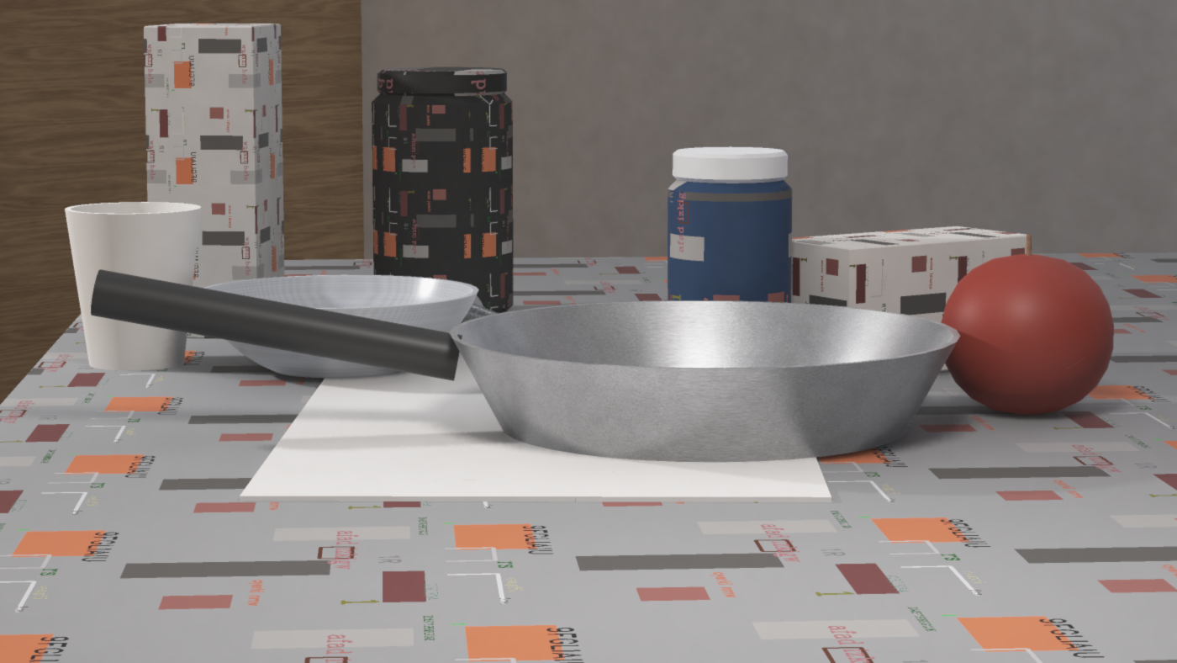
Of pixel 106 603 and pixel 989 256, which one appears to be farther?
pixel 989 256

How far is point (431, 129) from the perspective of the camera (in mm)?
1642

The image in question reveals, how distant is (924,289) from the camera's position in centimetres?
144.6

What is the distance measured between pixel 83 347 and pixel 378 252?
203 millimetres

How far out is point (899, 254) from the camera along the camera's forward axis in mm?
1433

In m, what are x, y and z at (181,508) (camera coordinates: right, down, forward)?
(-0.165, 0.072, 1.103)

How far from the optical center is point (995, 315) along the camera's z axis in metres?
1.297

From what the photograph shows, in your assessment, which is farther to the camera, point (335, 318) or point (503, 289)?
point (503, 289)

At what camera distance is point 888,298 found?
4.699 ft

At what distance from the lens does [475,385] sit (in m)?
1.410

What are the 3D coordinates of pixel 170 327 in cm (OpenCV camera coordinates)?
(-19.5, -0.2, 126.7)

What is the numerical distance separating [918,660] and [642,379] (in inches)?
13.04

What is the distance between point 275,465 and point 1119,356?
55.7 cm

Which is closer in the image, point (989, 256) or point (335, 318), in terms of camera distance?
point (335, 318)

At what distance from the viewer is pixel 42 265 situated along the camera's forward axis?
500.9cm

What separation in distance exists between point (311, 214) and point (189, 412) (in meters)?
4.216

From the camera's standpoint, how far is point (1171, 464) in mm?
1200
